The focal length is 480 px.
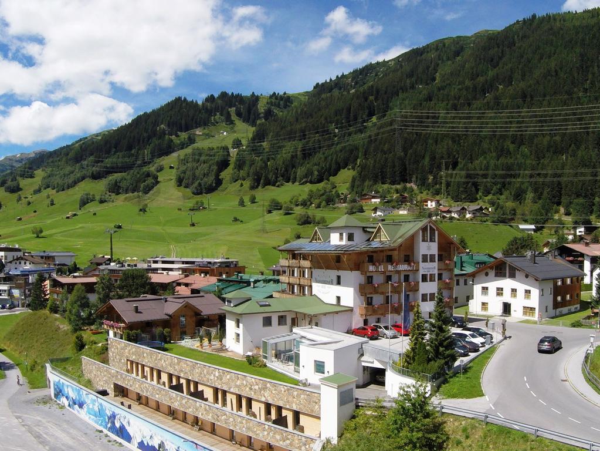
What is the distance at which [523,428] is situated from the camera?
23891 millimetres

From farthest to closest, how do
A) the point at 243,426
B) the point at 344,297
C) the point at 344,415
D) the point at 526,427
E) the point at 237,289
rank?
the point at 237,289 > the point at 344,297 > the point at 243,426 > the point at 344,415 > the point at 526,427

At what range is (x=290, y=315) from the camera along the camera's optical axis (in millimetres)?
49438

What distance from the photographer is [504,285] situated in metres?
60.0

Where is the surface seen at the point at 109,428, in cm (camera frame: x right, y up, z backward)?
(-1802, -1921, -4544)

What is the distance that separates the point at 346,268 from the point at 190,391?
19.6 meters

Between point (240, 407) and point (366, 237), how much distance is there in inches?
963

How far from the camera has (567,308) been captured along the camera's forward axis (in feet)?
200

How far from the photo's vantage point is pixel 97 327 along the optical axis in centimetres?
7119

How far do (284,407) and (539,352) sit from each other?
21466 mm

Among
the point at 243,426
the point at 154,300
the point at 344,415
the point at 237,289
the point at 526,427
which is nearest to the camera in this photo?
the point at 526,427

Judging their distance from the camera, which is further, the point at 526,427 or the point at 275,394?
the point at 275,394

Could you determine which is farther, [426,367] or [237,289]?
[237,289]

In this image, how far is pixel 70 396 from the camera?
51.9 metres

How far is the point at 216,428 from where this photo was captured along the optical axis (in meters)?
39.9

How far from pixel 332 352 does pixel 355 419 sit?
5.99 metres

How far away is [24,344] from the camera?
78.2 metres

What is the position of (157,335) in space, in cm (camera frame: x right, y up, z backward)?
(-1641, -1260, -5519)

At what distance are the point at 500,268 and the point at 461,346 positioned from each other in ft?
81.4

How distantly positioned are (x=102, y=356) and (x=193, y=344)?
1348 cm

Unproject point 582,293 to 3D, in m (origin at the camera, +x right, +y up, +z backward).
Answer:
(44.24, -10.69, -75.00)

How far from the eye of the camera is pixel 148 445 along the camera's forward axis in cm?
4053

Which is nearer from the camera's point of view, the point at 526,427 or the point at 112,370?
the point at 526,427
